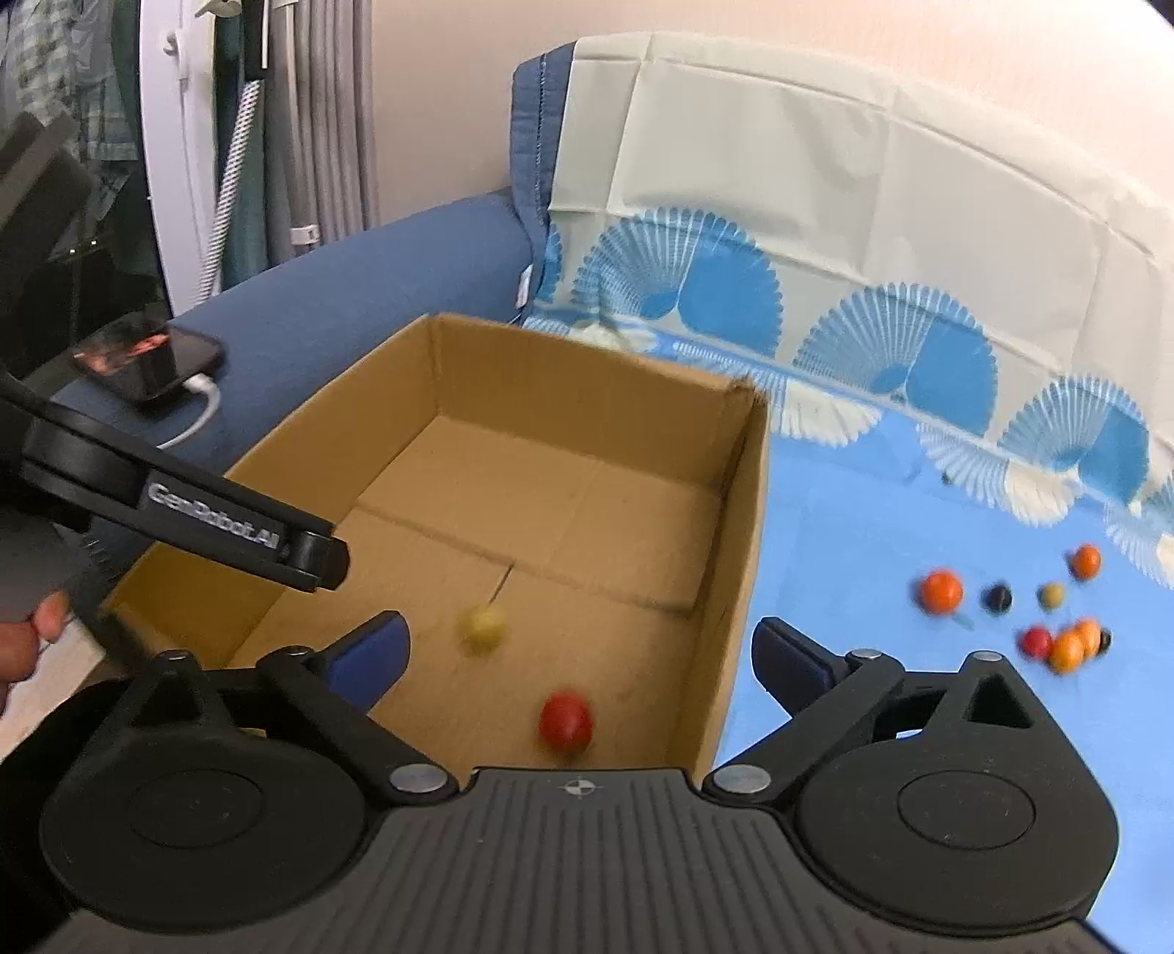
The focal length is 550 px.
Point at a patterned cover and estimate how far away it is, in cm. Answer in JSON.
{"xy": [858, 240], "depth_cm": 53.1}
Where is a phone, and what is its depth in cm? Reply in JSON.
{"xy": [140, 356], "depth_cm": 28.5}
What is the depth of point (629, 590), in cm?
36.0
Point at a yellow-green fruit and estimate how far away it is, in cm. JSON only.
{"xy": [486, 621], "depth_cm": 33.0}
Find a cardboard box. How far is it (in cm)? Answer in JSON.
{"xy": [478, 459], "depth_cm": 44.8}
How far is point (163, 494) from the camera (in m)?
0.112
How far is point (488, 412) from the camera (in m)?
0.470
